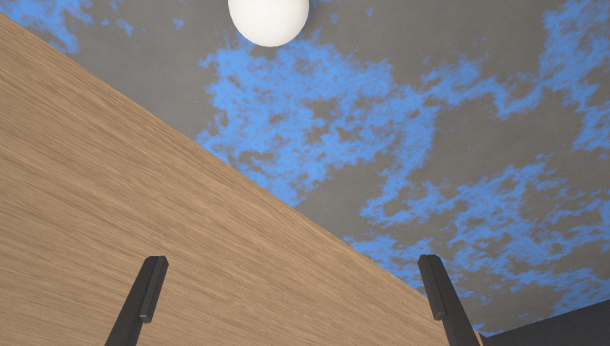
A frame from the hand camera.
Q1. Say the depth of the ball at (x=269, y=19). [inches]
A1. 8.9 inches.

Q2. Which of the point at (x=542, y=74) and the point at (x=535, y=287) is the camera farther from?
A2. The point at (x=535, y=287).

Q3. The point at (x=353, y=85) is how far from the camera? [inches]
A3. 12.6 inches.

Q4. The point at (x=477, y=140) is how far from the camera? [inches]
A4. 14.4 inches.

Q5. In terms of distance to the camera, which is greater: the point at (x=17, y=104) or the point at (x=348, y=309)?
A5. The point at (x=348, y=309).

